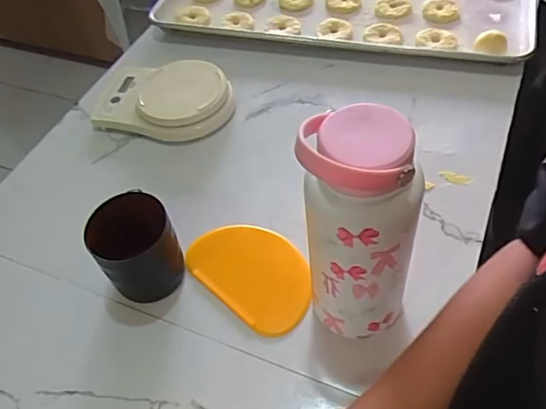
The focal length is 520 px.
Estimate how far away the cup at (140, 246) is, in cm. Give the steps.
Edge pixels: (110, 197), (161, 299)
Physical size ≈ 11.9 cm
Size in the image = √((161 − 110)² + (299 − 197)²) = 114 px
Distance from the camera = focal length × physical size / size in the image = 520 × 11.9 / 114 = 54.3 cm
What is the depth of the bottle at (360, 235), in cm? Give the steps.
Edge pixels: (352, 103), (379, 332)
Physical size ≈ 19.3 cm
Size in the image = √((379 − 352)² + (332 − 103)²) = 231 px
Distance from the camera = focal length × physical size / size in the image = 520 × 19.3 / 231 = 43.4 cm
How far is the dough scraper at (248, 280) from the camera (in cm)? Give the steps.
Edge pixels: (201, 235), (298, 324)
Physical size ≈ 14.3 cm
Size in the image = √((298 − 201)² + (324 − 235)²) = 132 px
Distance from the camera = focal length × physical size / size in the image = 520 × 14.3 / 132 = 56.3 cm
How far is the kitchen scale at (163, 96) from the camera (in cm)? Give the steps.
Edge pixels: (90, 114), (233, 96)
Physical size ≈ 20.2 cm
Size in the image = √((233 − 90)² + (114 − 96)²) = 144 px
Distance from the camera = focal length × physical size / size in the image = 520 × 20.2 / 144 = 72.9 cm
